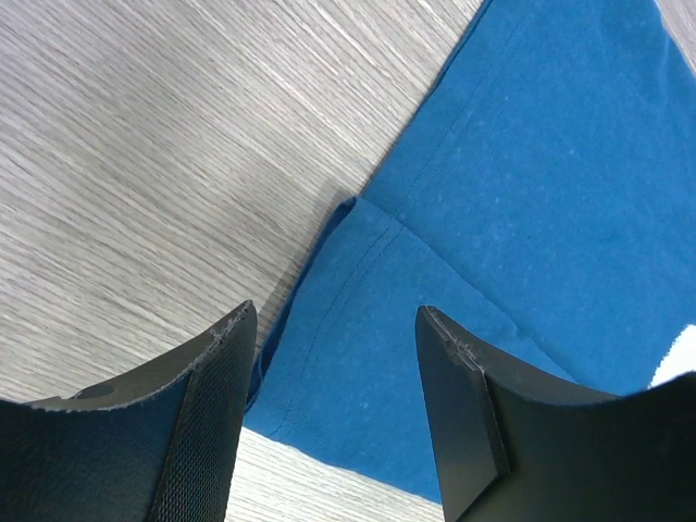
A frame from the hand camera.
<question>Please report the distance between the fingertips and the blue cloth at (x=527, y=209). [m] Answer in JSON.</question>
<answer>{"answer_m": 0.147}</answer>
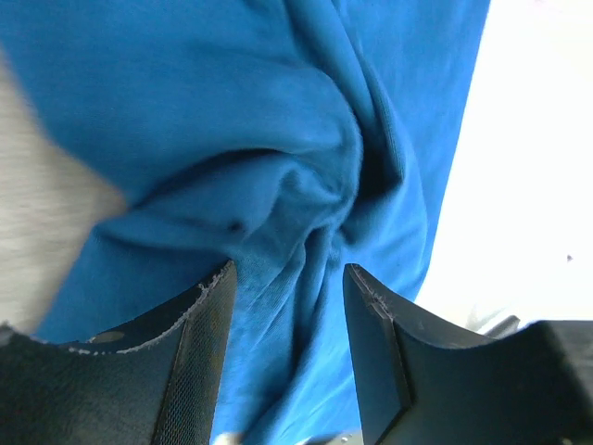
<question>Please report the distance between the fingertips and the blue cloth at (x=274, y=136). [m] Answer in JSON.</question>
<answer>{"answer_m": 0.054}</answer>
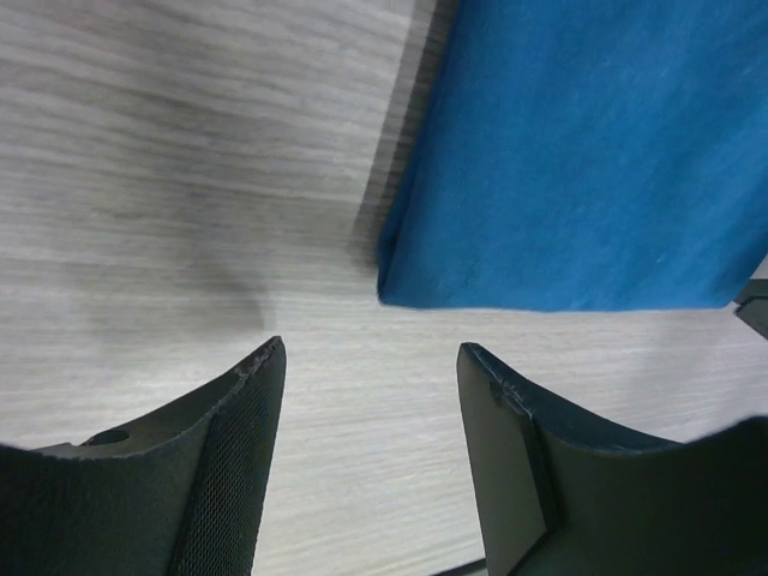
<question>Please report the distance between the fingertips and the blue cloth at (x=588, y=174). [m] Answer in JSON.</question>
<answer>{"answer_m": 0.100}</answer>
